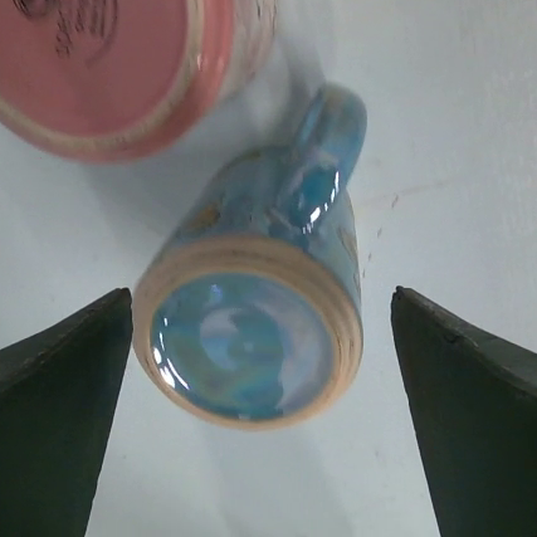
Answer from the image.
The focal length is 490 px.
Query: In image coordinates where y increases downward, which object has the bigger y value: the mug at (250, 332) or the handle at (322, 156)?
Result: the mug
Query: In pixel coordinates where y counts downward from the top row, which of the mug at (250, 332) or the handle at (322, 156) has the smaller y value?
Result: the handle
